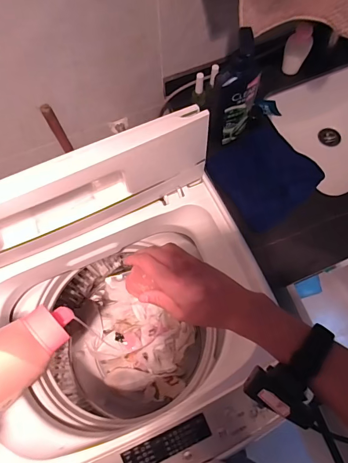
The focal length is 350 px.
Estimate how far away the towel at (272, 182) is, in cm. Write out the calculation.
Endpoints: (238, 139), (293, 209)
Physical span ≈ 17.7 cm
Span in the image = √((293 - 238)² + (209 - 139)²) = 89 px
Distance = focal length · physical span / span in the image = 350 · 17.7 / 89 = 69.6 cm
